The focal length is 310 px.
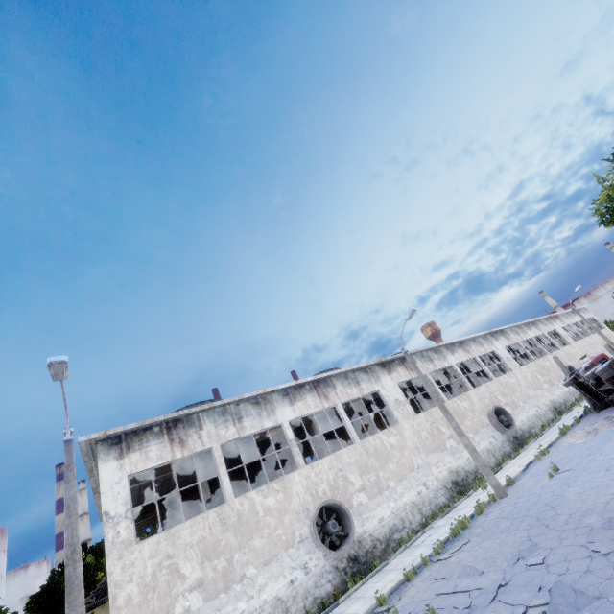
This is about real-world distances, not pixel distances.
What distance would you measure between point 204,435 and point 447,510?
1444cm

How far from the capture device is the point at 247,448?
94.1 ft

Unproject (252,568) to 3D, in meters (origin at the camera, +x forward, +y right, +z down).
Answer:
(13.06, -2.31, 11.12)

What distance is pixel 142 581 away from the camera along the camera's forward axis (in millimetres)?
11523

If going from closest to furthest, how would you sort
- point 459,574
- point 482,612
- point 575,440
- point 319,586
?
point 482,612 < point 459,574 < point 319,586 < point 575,440

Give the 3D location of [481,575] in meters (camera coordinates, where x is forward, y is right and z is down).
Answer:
(9.23, 5.24, 8.07)

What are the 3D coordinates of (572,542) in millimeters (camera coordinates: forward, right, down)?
(8383, 7243, 6431)

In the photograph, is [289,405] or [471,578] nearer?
[471,578]

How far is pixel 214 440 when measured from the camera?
15.7m

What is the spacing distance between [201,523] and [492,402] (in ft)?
81.3

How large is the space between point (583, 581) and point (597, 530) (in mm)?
2271

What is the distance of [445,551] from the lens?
488 inches

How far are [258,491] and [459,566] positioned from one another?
883 cm

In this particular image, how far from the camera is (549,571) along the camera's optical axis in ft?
25.3

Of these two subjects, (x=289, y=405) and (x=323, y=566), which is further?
(x=289, y=405)

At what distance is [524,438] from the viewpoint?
2538cm

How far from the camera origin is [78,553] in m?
8.31

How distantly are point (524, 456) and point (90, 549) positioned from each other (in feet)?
123

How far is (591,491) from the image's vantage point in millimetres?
10742

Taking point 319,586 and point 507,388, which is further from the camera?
point 507,388

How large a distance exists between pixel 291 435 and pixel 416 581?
8.49 meters

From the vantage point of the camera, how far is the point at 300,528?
48.4 feet

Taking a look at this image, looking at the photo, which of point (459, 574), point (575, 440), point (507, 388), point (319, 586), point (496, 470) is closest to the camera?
point (459, 574)
